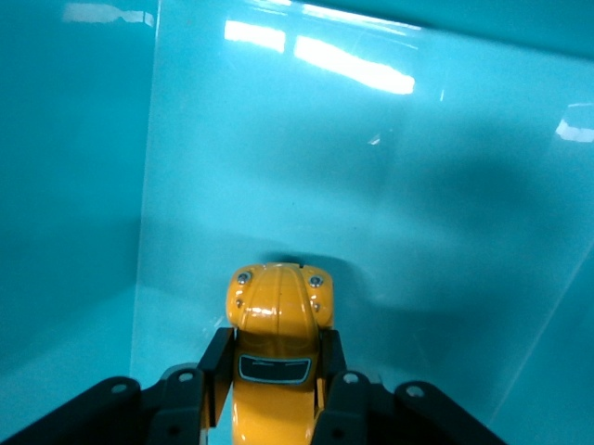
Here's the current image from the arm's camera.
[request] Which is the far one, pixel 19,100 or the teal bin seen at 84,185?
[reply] I think the teal bin seen at 84,185.
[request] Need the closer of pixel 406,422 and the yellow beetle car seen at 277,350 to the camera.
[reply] Closer: pixel 406,422
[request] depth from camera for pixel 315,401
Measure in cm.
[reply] Maybe 15.0cm.
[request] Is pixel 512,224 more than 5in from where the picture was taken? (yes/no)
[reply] yes
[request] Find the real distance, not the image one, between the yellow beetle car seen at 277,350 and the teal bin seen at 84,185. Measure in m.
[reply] roughly 0.115m
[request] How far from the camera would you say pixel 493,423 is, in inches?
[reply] I'd estimate 7.9in.
